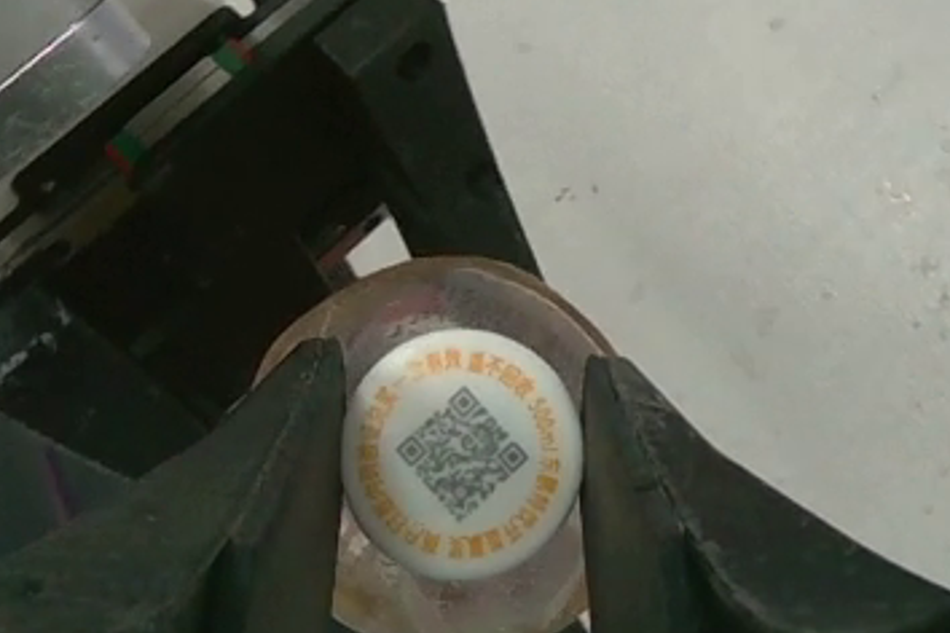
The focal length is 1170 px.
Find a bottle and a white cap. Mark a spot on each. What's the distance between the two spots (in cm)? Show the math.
Bottle: at (473, 347), depth ≈ 14.0 cm
White cap: at (465, 425), depth ≈ 13.7 cm
Offset across the image ≈ 0.9 cm
Depth offset = 14.0 - 13.7 = 0.3 cm
Straight-line distance = sqrt(offset across the image^2 + depth offset^2) = sqrt(0.9^2 + 0.3^2) = 0.9 cm
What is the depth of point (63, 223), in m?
0.199
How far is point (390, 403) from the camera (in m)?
0.137
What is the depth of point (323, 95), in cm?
21.5
